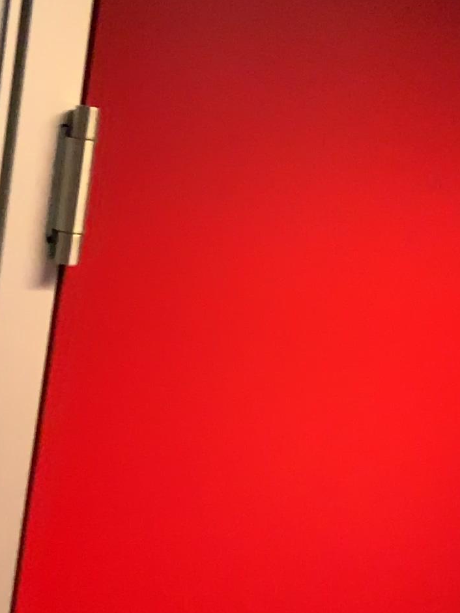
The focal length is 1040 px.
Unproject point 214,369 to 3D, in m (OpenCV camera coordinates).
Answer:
(-0.01, 0.06, 0.94)

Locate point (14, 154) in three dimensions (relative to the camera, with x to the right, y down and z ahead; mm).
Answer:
(-157, -111, 769)

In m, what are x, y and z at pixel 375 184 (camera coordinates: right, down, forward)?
(0.14, -0.12, 1.02)

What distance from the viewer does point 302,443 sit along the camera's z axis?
1037mm

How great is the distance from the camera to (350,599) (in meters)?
1.14

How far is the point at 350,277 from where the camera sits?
1032 mm

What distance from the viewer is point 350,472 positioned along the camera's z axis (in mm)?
1095

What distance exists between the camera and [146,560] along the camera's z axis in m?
0.94

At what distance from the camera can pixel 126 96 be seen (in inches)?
32.3

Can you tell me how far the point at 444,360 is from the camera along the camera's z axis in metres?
1.16

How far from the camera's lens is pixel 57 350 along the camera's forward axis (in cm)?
83

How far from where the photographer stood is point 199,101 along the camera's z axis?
866 millimetres

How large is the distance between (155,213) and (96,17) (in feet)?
0.54
